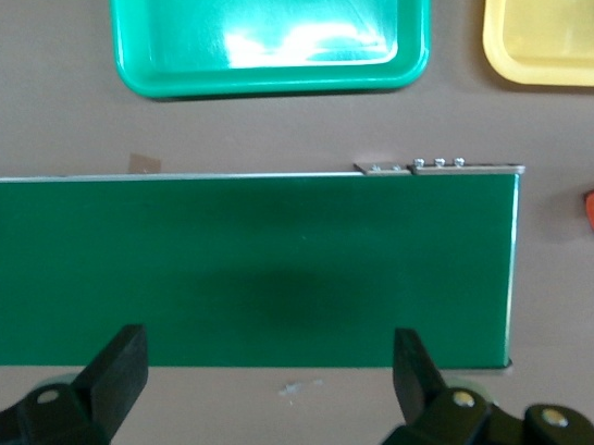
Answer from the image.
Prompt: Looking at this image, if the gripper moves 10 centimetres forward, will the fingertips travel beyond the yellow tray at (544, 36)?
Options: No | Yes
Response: No

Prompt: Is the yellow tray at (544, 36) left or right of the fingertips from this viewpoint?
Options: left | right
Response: right

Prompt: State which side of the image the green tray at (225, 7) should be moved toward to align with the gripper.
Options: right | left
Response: right

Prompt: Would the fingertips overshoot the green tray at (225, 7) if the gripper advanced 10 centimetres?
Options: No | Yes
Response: No

